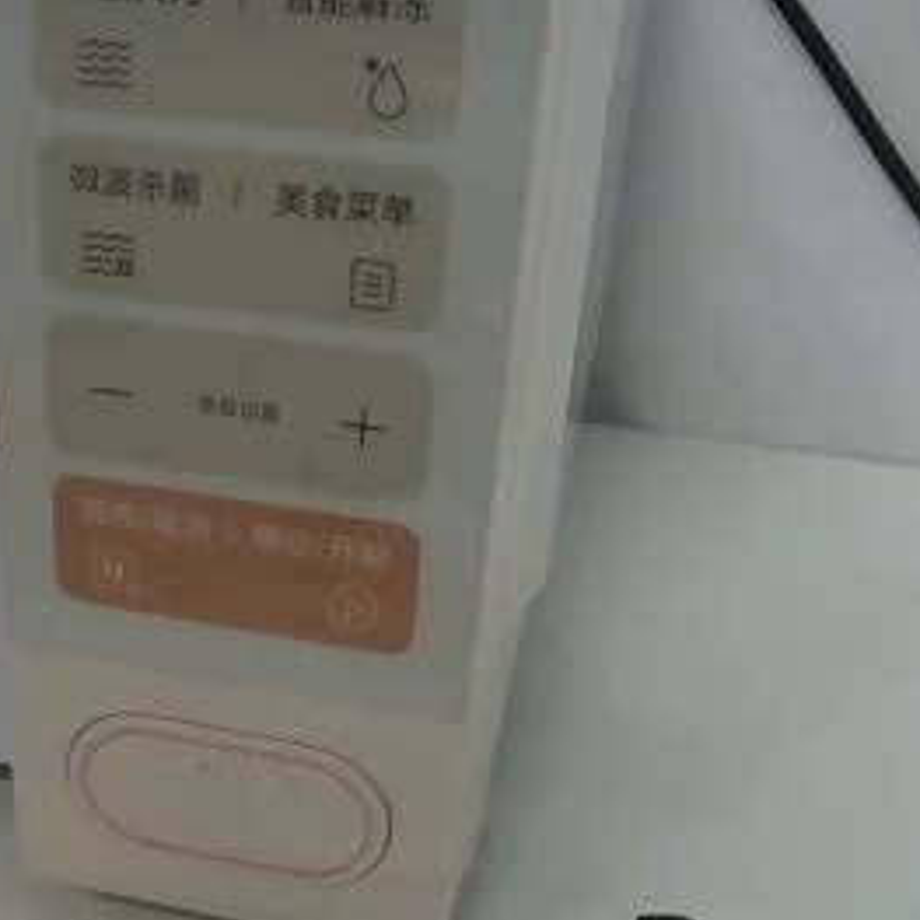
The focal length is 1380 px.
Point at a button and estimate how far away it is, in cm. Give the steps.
Pixel: (180, 788)
Endpoints: (67, 765), (390, 830)
Span in pixels = √((390 − 67)² + (830 − 765)²) = 329 px
Real span ≈ 5.7 cm
Depth = focal length × real span ÷ span in pixels = 1380 × 5.7 ÷ 329 = 23.9 cm
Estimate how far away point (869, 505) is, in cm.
44.4
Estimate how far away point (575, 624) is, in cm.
37.3
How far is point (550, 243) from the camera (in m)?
0.193
